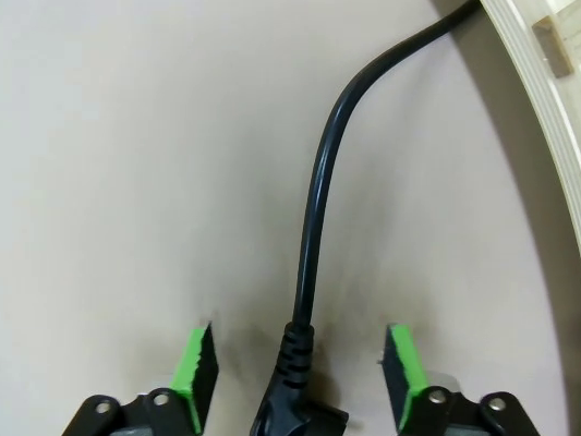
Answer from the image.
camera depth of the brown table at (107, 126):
15.8 centimetres
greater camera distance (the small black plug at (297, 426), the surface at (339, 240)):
The surface at (339, 240)
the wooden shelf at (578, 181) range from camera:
11.2 centimetres
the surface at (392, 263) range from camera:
16.1 centimetres
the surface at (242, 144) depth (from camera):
15.9 centimetres
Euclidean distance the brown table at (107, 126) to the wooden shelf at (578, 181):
18.9 centimetres
